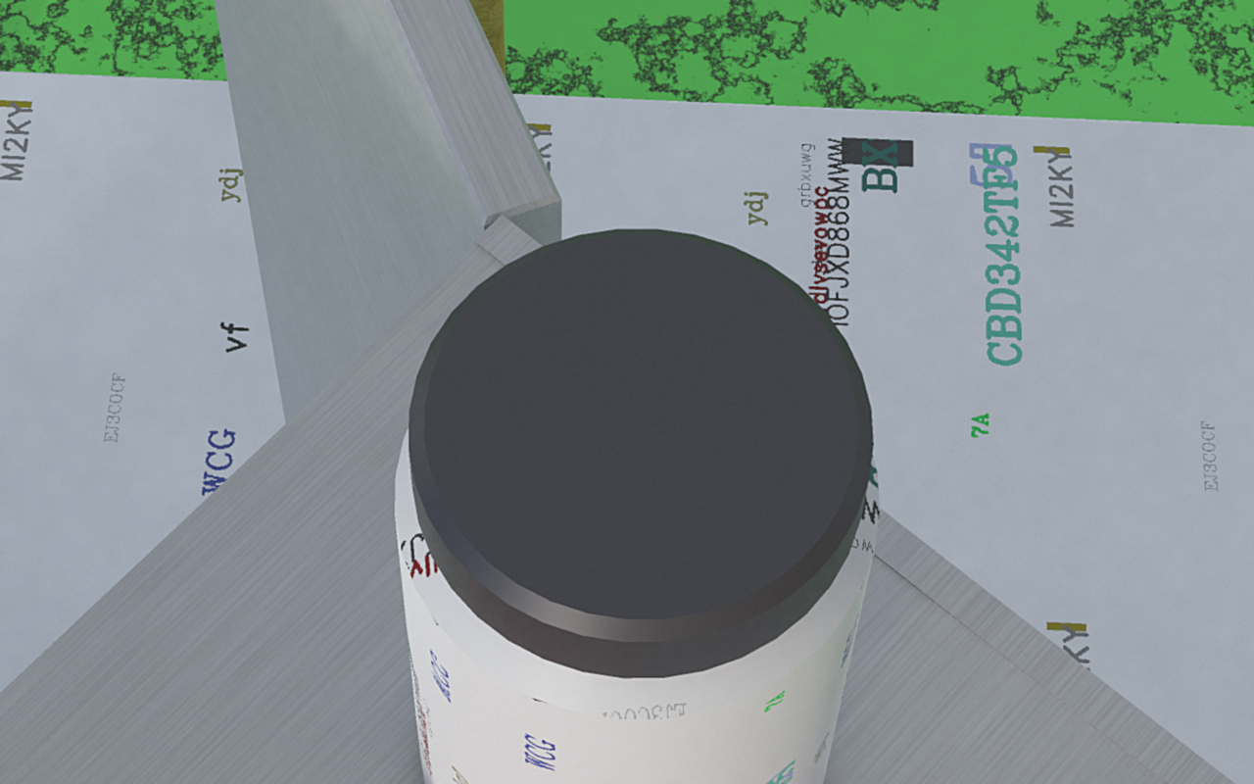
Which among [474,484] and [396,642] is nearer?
[474,484]

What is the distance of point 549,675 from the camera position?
0.370 metres

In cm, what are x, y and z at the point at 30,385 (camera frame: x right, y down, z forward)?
(-23.1, -0.2, 117.9)

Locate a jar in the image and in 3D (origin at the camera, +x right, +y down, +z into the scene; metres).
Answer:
(634, 520), at (0.001, 0.015, 0.360)

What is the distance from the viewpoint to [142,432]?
117.0 cm

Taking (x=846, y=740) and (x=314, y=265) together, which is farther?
(x=314, y=265)

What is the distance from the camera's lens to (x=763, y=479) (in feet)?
1.191

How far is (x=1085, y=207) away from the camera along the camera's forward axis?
122.8cm

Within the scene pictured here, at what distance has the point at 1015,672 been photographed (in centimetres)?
47.1

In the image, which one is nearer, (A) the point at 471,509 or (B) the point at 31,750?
(A) the point at 471,509

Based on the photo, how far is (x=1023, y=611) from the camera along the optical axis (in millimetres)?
1143

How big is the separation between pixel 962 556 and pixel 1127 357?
111 mm

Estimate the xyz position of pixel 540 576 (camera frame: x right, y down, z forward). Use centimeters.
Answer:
(-1.0, 2.2, 35.7)

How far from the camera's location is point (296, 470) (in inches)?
19.09

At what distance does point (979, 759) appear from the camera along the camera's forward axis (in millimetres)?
464

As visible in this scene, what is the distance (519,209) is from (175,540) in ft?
0.268

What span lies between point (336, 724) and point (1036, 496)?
2.394 ft
